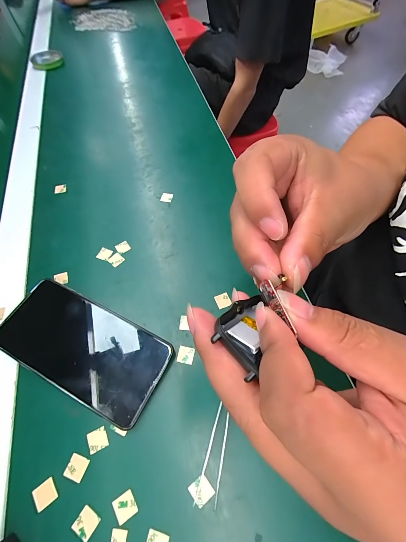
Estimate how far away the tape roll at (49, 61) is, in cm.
55.3
